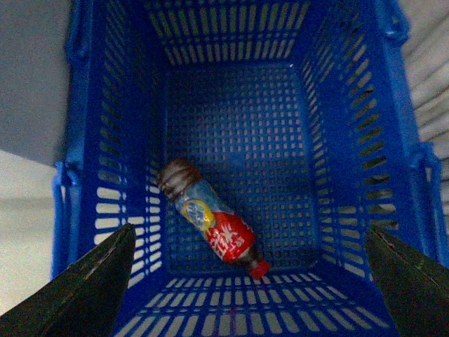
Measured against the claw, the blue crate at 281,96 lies right.
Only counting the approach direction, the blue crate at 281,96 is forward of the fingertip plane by 43.1cm.
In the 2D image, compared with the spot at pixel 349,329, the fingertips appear higher.
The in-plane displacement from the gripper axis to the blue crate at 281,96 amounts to 9.4cm right and 6.5cm down.
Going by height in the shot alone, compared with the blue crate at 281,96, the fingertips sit lower.
